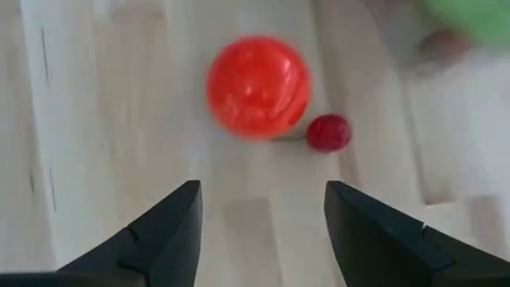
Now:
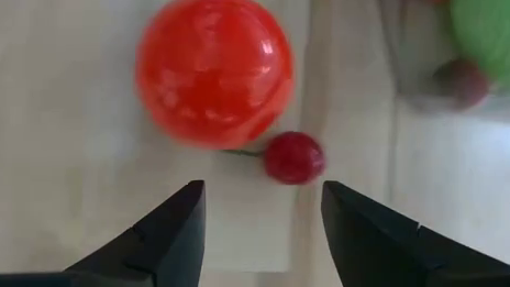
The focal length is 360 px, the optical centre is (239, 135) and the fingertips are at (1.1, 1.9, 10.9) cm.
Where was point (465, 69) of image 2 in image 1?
[444, 37]
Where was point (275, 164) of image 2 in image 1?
[315, 141]
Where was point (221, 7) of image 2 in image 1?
[252, 47]
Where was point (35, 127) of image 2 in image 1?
[154, 150]
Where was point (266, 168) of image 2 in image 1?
[309, 146]
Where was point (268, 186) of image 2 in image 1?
[314, 158]
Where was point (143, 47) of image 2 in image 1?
[209, 84]
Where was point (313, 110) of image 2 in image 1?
[336, 95]
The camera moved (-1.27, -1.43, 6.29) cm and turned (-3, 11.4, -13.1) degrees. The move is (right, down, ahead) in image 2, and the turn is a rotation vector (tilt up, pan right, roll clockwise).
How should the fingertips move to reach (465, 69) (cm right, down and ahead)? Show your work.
In image 1: (444, 37)
Lens distortion: small
With the camera's turn undone = (444, 37) rotated by (3, -11.4, 13.1) degrees = (377, 64)
Shift in x = 377 − 465 = -88 px
Pixels from centre = 377 − 239 = 138 px
Depth = (focal length × move right − pixels from centre × move ahead) ÷ shift = (360 × (-1.27) − 138 × 6.29) ÷ (-88) = (-457.2 − 868.02) ÷ (-88) = -1325.22 ÷ (-88) = 15.1 cm
Right of the camera = (x − centre x) × depth ÷ focal length = (465 − 239) × 15.1 ÷ 360 = 9.5 cm
Down from the camera = (y − centre y) × depth ÷ focal length = (69 − 135) × 15.1 ÷ 360 = -2.8 cm
Offset = (right, down, depth) − fingertips = (9.5, -2.8, 15.1) − (1.1, 1.9, 10.9) = (8.4, -4.7, 4.2) cm
Between the fingers? no
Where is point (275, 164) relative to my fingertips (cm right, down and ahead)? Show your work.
In image 1: (315, 141)
Lens distortion: small
With the camera's turn undone = (315, 141) rotated by (3, -11.4, 13.1) degrees = (242, 131)
Shift in x = 242 − 275 = -33 px
Pixels from centre = 242 − 239 = 3 px
Depth = (focal length × move right − pixels from centre × move ahead) ÷ shift = (360 × (-1.27) − 3 × 6.29) ÷ (-33) = (-457.2 − 18.87) ÷ (-33) = -476.07 ÷ (-33) = 14.4 cm
Right of the camera = (x − centre x) × depth ÷ focal length = (275 − 239) × 14.4 ÷ 360 = 1.4 cm
Down from the camera = (y − centre y) × depth ÷ focal length = (164 − 135) × 14.4 ÷ 360 = 1.2 cm
Offset = (right, down, depth) − fingertips = (1.4, 1.2, 14.4) − (1.1, 1.9, 10.9) = (0.3, -0.7, 3.5) cm
Between the fingers? no
